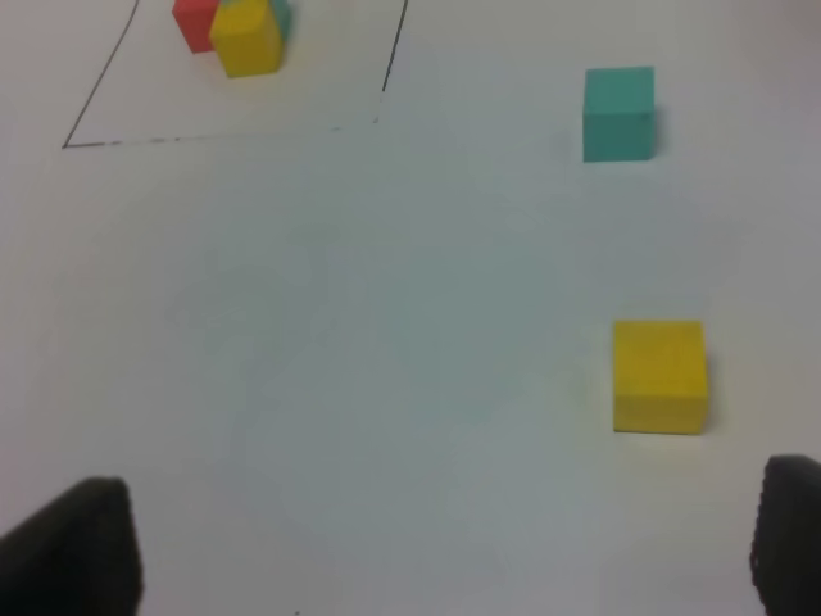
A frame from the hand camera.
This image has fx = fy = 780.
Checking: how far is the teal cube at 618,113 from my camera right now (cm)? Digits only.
43.6
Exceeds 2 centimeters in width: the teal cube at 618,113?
yes
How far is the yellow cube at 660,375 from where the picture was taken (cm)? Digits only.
33.8
